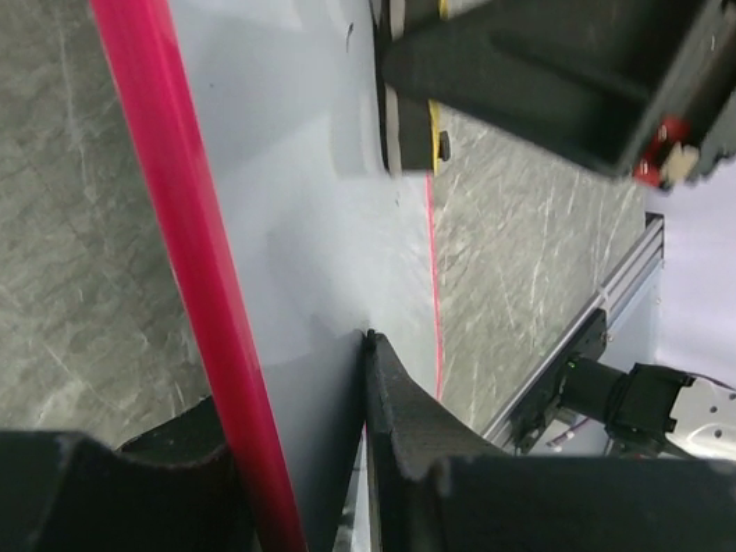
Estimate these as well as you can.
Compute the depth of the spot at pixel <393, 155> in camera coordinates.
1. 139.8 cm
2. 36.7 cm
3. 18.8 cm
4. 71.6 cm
3
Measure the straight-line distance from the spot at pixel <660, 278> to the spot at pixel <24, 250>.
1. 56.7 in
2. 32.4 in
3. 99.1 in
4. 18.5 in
2
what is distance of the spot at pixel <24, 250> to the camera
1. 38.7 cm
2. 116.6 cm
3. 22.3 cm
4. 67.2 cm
3
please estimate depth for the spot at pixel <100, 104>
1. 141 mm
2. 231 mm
2
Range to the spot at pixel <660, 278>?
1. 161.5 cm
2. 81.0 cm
2
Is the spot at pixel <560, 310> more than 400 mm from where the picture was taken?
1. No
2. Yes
2
